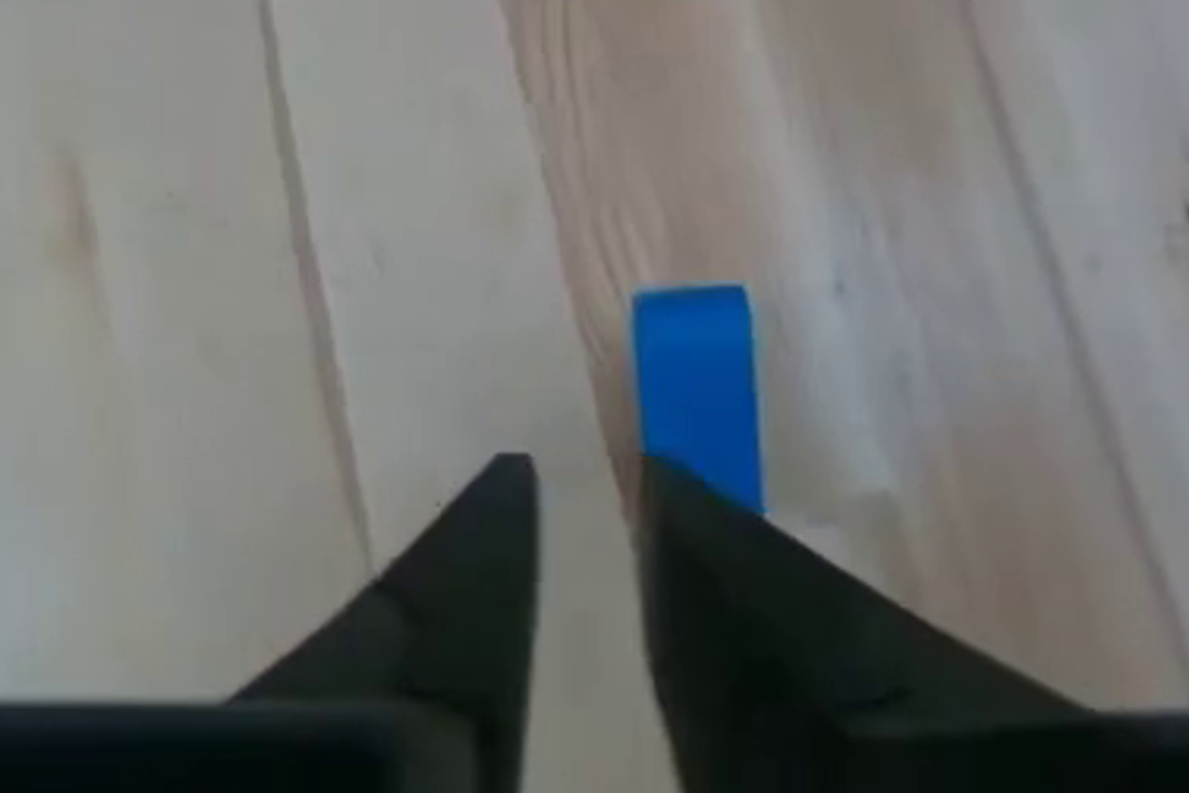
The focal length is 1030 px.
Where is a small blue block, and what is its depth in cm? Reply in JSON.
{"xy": [699, 391], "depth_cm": 15.3}
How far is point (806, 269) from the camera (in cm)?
17.3
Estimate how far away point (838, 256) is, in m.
0.172
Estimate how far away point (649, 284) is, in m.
0.177
